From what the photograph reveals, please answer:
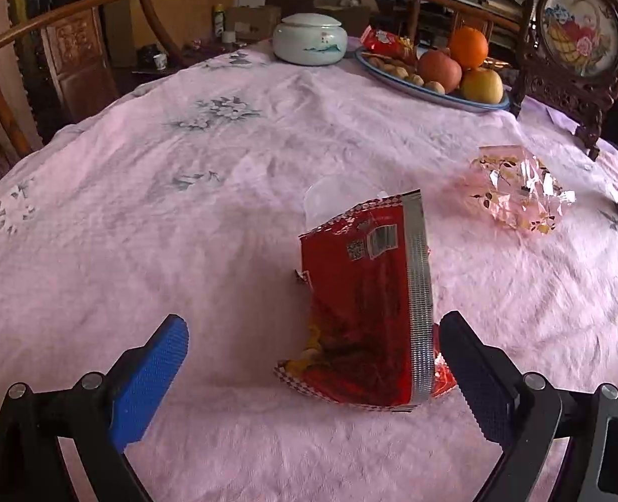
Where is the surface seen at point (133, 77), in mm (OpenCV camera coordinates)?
(-1069, -1019, 1423)

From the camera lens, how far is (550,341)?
6.52 inches

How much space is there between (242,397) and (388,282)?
9.3 centimetres

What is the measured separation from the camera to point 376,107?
0.369 meters

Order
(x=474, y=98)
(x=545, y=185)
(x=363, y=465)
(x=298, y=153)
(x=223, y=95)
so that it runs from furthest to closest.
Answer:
(x=474, y=98), (x=223, y=95), (x=298, y=153), (x=545, y=185), (x=363, y=465)

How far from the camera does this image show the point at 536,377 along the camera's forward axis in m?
0.063

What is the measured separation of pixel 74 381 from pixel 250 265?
13.6 cm

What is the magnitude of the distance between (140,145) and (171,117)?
0.063 metres

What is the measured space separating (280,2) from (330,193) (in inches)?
95.26

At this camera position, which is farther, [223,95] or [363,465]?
[223,95]

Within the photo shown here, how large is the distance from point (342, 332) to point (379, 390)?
0.122 ft

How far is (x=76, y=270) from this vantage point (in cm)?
17.5

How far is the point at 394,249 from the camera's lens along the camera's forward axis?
14.2cm

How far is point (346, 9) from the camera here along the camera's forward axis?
1916 mm

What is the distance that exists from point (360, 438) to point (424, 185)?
0.218m

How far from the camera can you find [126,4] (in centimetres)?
112.6

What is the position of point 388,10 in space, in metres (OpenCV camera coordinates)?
(1.005, -3.018, 2.933)

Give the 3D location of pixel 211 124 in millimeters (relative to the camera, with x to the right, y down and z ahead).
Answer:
(-109, -138, 309)

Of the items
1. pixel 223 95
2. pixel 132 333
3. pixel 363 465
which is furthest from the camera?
pixel 223 95

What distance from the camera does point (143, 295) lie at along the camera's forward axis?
0.174m

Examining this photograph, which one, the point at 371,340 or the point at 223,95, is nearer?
the point at 371,340

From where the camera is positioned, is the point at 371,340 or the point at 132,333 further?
the point at 132,333

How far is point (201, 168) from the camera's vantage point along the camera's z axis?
10.15 inches
